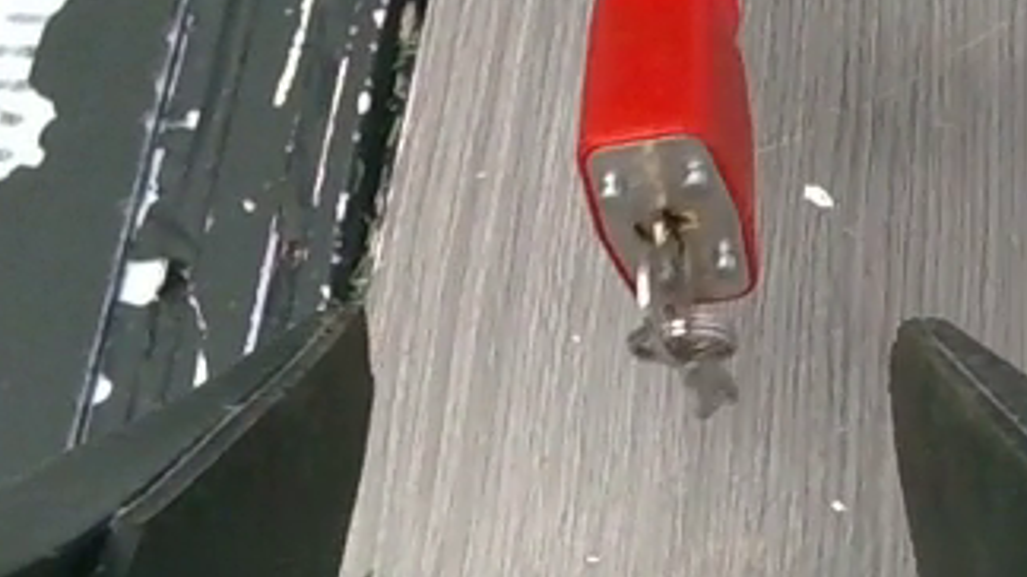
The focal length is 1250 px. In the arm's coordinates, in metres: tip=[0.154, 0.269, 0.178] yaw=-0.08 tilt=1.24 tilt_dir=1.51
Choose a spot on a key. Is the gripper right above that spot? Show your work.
Key: pixel (676, 321)
Where the gripper would land: (627, 342)
Error right in the image ≈ 0.006 m
Error up in the image ≈ 0.001 m
Image right, in the arm's axes = (cos(yaw), sin(yaw)) = (cos(-0.08), sin(-0.08)) = (0.997, -0.080)
Image up, in the arm's axes = (-sin(yaw), cos(yaw)) = (0.080, 0.997)
Move = error right * image right + error up * image up = 0.006 * (0.997, -0.080) + 0.001 * (0.080, 0.997) = (0.006, 0.001) m
Target = tip + move = (0.154, 0.269) + (0.006, 0.001) = (0.160, 0.270) m
Length of the move = sqrt(0.006^2 + 0.001^2) = 0.006 m
Lined up (within 0.02 m)? 0.006 < 0.02, so yes
